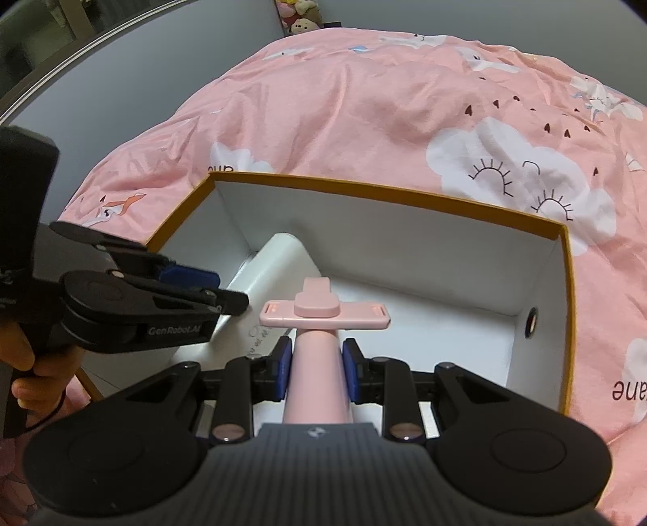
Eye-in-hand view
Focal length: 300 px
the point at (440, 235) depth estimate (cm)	20
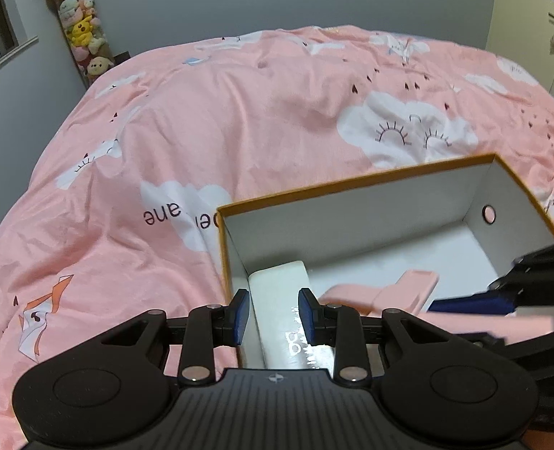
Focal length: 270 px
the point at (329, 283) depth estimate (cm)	28
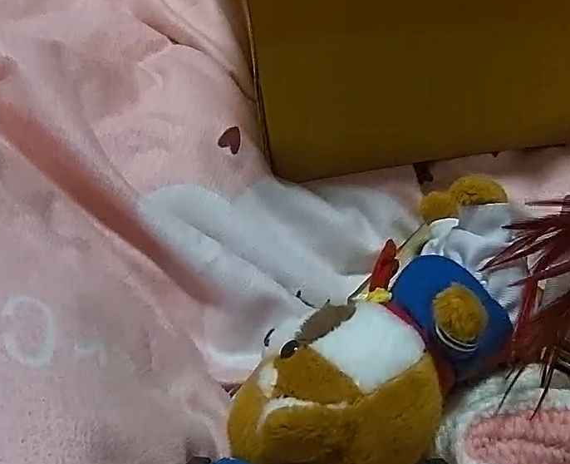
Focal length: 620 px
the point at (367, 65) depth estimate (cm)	24
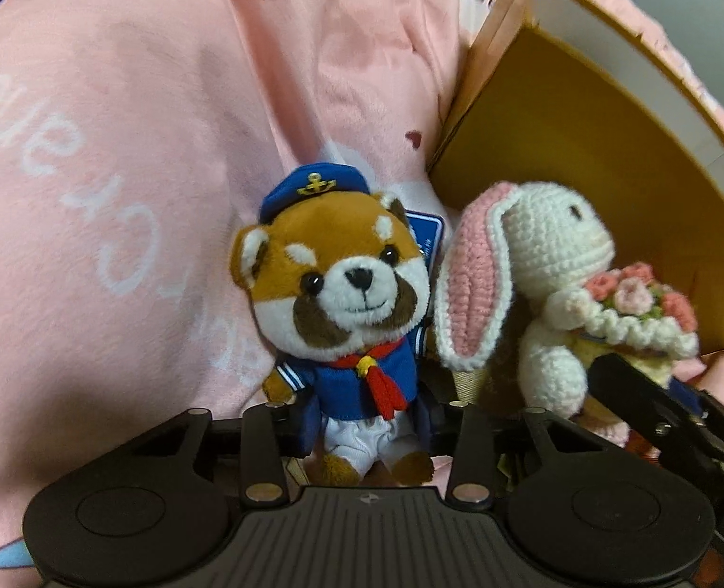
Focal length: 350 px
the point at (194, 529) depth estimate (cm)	5
